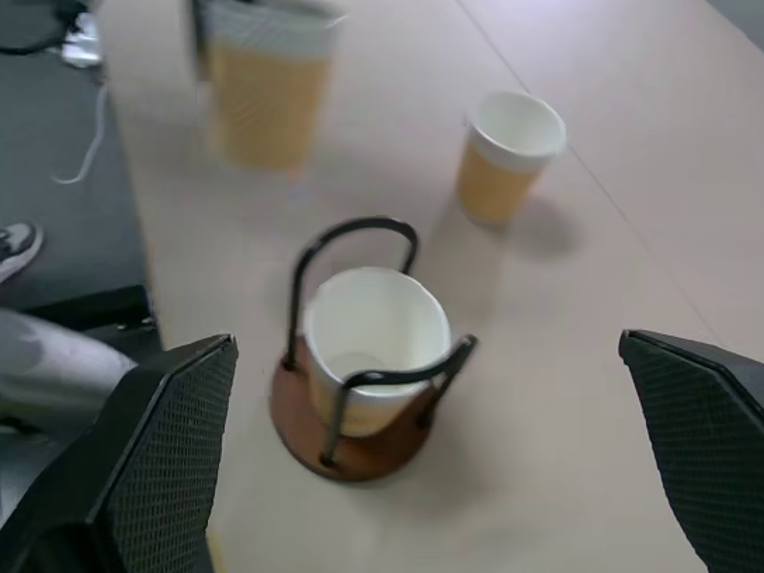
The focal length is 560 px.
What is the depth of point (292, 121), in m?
0.31
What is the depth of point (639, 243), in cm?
48.4
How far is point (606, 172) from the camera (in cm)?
52.5
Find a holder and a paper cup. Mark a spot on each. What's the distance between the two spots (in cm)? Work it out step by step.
Holder: pixel (334, 455), depth ≈ 33.3 cm
Paper cup: pixel (518, 132), depth ≈ 44.5 cm
Offset in the image plane ≈ 26.5 cm
Depth offset = 44.5 − 33.3 = 11.2 cm
Total distance = √(offset in the image plane² + depth offset²) = √(26.5² + 11.2²) = 28.8 cm
